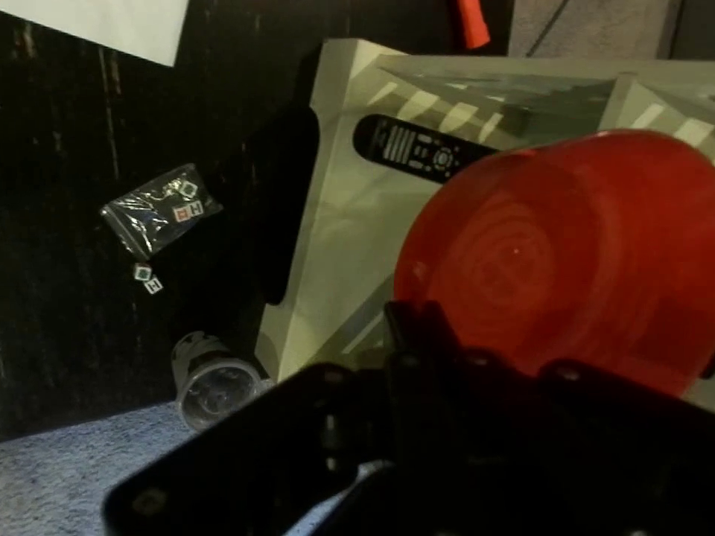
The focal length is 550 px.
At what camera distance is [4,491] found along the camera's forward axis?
3.497 feet

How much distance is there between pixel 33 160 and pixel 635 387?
1.985ft

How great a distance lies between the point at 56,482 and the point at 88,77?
0.935 metres

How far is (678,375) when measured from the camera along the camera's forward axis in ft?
0.726

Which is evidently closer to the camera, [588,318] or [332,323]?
[588,318]

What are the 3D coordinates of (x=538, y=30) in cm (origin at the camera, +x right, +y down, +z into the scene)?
(43.2, -57.2, 135.3)

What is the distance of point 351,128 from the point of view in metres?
0.619

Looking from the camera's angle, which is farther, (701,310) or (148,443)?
(148,443)

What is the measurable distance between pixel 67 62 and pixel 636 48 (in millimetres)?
1469

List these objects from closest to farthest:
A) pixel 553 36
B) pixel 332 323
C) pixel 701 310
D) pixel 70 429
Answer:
pixel 701 310, pixel 332 323, pixel 70 429, pixel 553 36

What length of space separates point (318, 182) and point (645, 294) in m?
0.459

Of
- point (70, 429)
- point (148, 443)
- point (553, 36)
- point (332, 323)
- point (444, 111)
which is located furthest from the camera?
point (553, 36)

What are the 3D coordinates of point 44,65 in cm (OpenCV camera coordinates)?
(-31.6, -20.4, 53.1)

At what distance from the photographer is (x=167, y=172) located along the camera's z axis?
620 millimetres

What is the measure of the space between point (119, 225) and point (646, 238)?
1.818ft

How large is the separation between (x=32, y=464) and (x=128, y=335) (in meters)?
0.651

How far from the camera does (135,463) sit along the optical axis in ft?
3.905

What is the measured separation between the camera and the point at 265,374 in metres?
0.715

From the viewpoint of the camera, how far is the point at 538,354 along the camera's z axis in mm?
230

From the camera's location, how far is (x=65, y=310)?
0.617 m

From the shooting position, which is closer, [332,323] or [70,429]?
[332,323]

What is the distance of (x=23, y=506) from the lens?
3.584ft

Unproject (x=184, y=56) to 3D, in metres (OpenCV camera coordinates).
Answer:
(-0.191, -0.233, 0.590)
